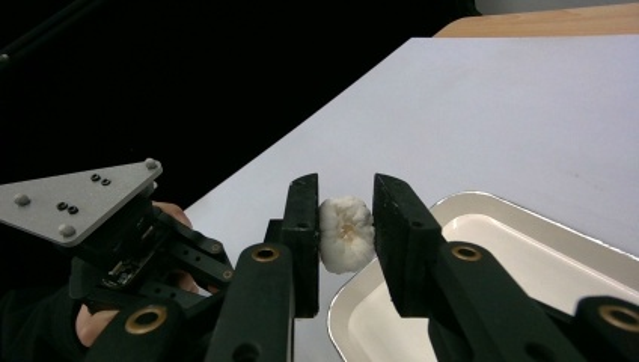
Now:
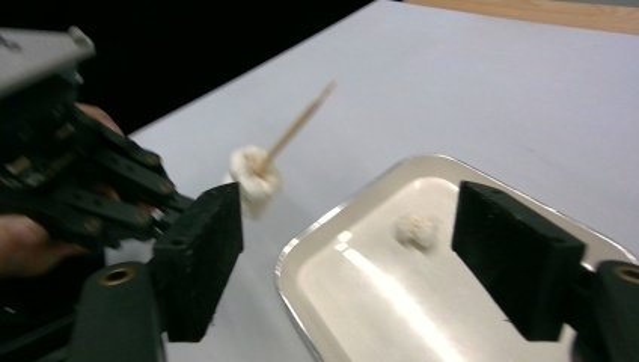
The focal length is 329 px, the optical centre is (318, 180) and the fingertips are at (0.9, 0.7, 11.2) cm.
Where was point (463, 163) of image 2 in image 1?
[499, 198]
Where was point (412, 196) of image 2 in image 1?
[452, 236]
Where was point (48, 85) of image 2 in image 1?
[133, 204]
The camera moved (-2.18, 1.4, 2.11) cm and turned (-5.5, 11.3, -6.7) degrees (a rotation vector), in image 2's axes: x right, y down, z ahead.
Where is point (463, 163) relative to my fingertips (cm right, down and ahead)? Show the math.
In image 1: (499, 198)
Lens distortion: small
With the camera's turn undone = (499, 198) rotated by (5.5, -11.3, 6.7) degrees = (420, 182)
Disparity in x = 420 − 463 = -43 px
Pixels from centre = 420 − 318 = 102 px
Depth = (focal length × move right − pixels from centre × move ahead) / disparity = (329 × (-2.18) − 102 × 2.11) / (-43) = (-717.22 − 215.22) / (-43) = -932.44 / (-43) = 21.7 cm
Right of the camera = (x − centre x) × depth / focal length = (463 − 318) × 21.7 / 329 = 9.6 cm
Down from the camera = (y − centre y) × depth / focal length = (163 − 180) × 21.7 / 329 = -1.1 cm
Offset = (right, down, depth) − fingertips = (9.6, -1.1, 21.7) − (0.9, 0.7, 11.2) = (8.7, -1.8, 10.5) cm
If I closed now, would that point be between the fingertips? no
